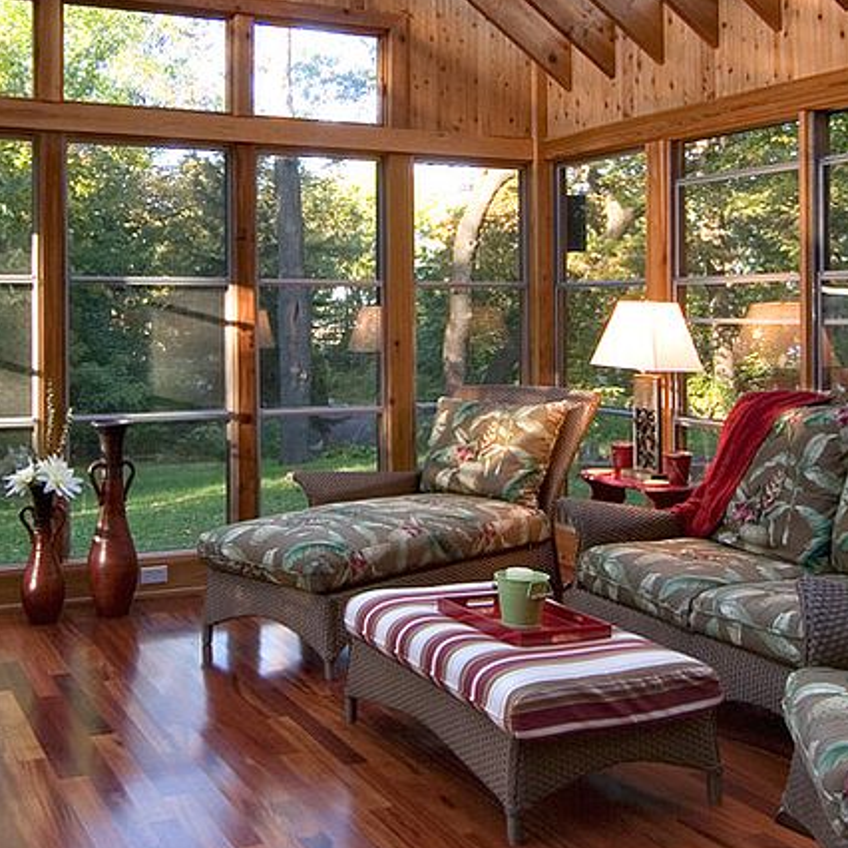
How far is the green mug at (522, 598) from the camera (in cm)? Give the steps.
Edge pixels: (522, 567), (522, 629)
Actual size ≈ 17.9 cm
Size in the image = 629 - 567 = 62 px
Focal length ≈ 1220 px
Distance = focal length × actual size / size in the image = 1220 × 17.9 / 62 = 352.2 cm
